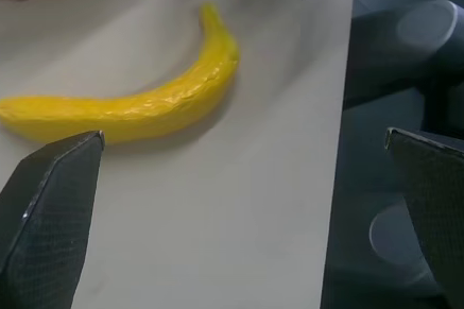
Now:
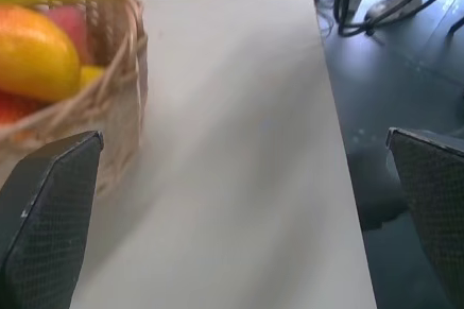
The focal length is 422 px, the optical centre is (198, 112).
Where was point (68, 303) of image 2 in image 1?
on the gripper
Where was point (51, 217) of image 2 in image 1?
on the gripper
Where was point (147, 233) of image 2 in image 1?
[141, 11]
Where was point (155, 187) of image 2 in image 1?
out of view
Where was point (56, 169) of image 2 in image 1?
on the gripper
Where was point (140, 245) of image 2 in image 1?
[133, 21]
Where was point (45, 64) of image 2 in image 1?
out of view
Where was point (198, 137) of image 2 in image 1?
out of view
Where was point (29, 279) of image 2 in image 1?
on the gripper
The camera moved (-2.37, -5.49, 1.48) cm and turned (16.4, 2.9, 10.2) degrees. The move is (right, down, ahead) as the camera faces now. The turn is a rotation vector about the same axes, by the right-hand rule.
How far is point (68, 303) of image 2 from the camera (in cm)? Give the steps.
Same point in image 1: it moves with the camera, so can't triangulate
Depth by eye: about 7.5 cm
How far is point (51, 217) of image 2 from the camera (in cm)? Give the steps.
Same point in image 1: it moves with the camera, so can't triangulate
Depth by eye: about 6.9 cm
